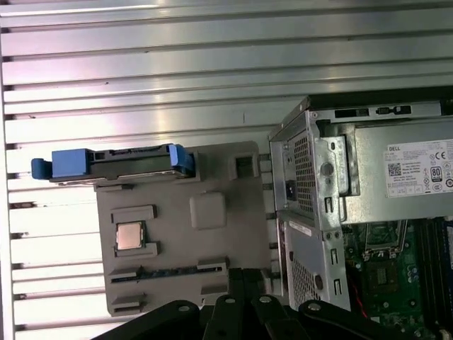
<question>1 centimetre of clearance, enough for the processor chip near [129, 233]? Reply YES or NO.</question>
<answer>NO</answer>
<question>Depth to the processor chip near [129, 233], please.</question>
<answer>35.5 centimetres</answer>
